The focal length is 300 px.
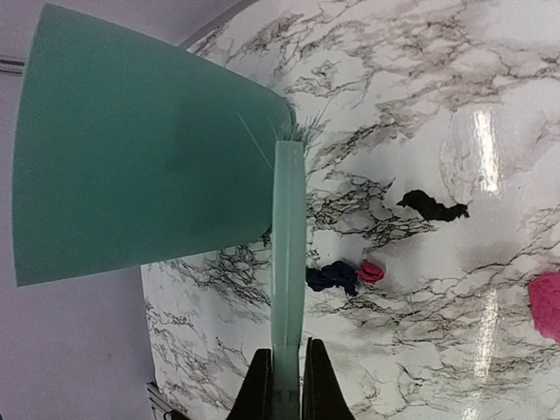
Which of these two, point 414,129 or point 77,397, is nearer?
point 414,129

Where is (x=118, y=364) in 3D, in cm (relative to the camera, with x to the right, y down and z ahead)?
(-36.0, 36.6, 57.6)

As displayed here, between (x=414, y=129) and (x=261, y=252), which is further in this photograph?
(x=261, y=252)

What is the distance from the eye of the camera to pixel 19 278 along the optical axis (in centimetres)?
14.3

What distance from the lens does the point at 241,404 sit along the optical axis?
6.3 centimetres

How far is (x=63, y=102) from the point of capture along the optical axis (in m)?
0.135

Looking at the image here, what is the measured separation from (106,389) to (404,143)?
0.761 metres

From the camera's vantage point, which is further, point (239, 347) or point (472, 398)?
point (239, 347)

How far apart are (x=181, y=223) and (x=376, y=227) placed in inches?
6.68

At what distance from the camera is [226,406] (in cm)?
41.2

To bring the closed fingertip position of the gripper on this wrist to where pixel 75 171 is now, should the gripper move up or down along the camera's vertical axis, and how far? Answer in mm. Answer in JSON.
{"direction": "up", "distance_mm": 73}

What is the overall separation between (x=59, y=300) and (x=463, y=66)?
73.5 centimetres

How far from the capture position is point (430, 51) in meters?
0.221

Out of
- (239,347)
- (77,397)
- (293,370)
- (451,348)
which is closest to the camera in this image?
(293,370)

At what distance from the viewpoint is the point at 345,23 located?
275 mm

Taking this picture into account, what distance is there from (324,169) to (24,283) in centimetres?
27.9

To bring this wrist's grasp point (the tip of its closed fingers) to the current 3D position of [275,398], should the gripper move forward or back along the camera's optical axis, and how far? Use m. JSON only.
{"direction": "back", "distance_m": 0.025}

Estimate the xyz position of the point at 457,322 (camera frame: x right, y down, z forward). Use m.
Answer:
(0.157, 0.097, 0.211)

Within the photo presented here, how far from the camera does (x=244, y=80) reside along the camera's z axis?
27.1cm

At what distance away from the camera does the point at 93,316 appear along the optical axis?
54.4 centimetres

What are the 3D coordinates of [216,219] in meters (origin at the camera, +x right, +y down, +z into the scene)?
(-0.049, 0.010, 0.263)

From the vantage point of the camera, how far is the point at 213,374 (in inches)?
16.85

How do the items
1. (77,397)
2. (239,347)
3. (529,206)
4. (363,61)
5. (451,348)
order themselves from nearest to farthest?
(529,206) → (451,348) → (363,61) → (239,347) → (77,397)

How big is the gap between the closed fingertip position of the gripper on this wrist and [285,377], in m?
0.019

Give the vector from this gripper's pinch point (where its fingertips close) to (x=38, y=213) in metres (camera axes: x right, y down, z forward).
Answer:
(-0.137, -0.048, 0.045)

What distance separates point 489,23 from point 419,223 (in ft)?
0.635

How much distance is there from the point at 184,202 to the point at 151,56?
0.368ft
